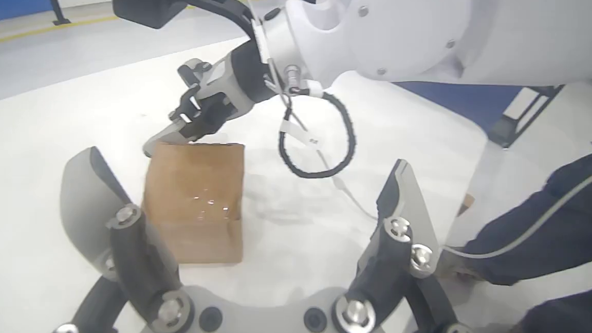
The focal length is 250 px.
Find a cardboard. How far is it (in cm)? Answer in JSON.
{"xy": [194, 184], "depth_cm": 19.1}
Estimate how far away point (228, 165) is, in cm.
20.6
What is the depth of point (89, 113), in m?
0.38
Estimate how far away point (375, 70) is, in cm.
17.3
